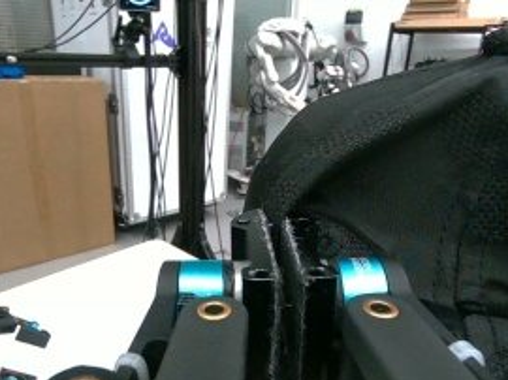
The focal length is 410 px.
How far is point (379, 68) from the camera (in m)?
3.255
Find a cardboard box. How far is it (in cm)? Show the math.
Position in the image: (17, 128)
Edge pixels: (11, 79), (24, 266)
Size in pixels = √((24 - 11)² + (266 - 79)²) = 187 px
True size ≈ 92.6 cm
Distance = focal length · true size / size in pixels = 410 · 92.6 / 187 = 203.0 cm
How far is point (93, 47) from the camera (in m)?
2.042
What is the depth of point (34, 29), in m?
2.633
